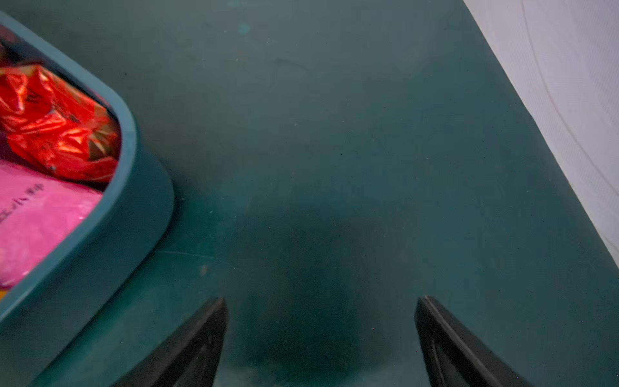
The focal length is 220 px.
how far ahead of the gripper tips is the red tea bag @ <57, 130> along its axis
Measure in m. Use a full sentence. In the gripper's forward direction, the gap from the tips to the red tea bag @ <57, 130> measures 0.049 m.
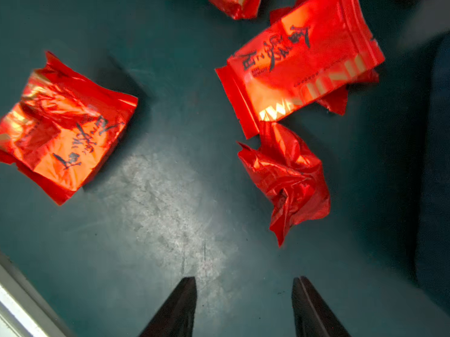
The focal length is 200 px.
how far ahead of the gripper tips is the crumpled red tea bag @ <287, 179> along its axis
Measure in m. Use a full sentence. In the gripper's forward direction, the gap from the tips to the crumpled red tea bag @ <287, 179> measures 0.058 m.
